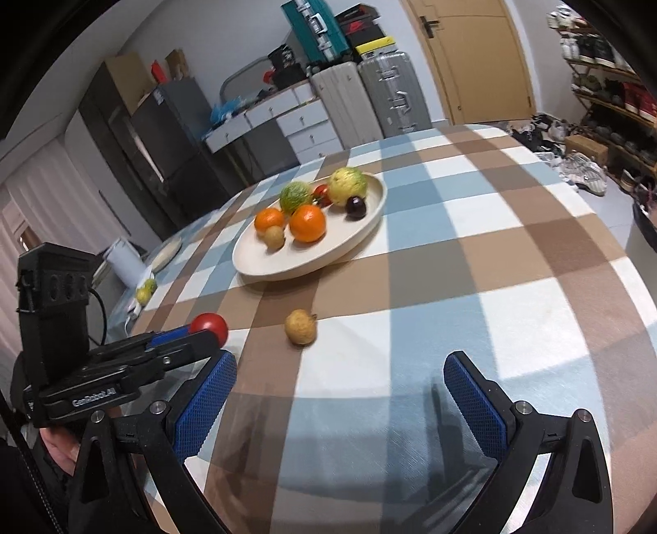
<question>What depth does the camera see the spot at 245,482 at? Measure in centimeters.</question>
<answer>Its depth is about 12.1 cm.</answer>
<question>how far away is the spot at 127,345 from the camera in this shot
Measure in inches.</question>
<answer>I'd estimate 6.3 in.</answer>
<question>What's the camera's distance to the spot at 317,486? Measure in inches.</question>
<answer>Close to 4.4 in.</answer>
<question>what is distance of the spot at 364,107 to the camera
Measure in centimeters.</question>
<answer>136.8 cm or so.</answer>
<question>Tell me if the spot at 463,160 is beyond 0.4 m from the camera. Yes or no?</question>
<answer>No</answer>
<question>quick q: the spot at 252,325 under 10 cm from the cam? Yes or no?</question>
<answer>No</answer>
